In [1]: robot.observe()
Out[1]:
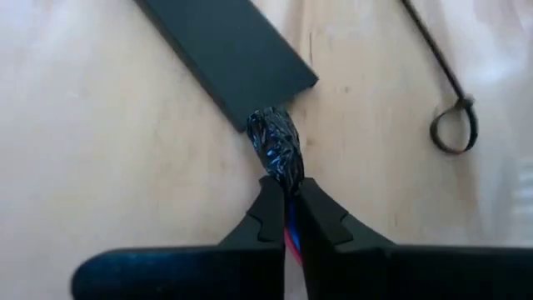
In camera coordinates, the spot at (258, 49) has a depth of 5.7 in.
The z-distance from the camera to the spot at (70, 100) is 4.7 in.
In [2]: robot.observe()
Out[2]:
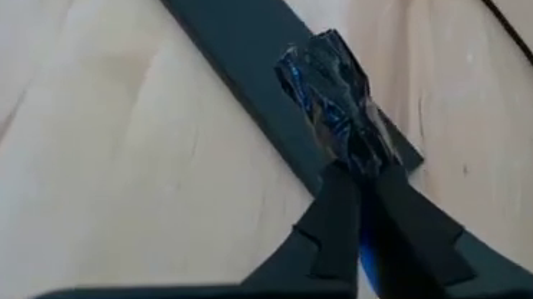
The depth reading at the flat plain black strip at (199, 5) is 9.2 in.
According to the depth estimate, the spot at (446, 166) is 8.4 in from the camera.
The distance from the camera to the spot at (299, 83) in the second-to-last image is 5.6 in.
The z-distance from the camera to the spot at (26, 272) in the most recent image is 6.9 in.
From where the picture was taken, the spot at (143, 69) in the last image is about 8.6 in away.
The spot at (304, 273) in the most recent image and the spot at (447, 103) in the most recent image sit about 7.6 in from each other.
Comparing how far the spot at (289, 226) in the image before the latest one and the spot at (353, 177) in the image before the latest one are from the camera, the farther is the spot at (353, 177) in the image before the latest one.
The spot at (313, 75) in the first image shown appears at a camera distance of 5.7 in.
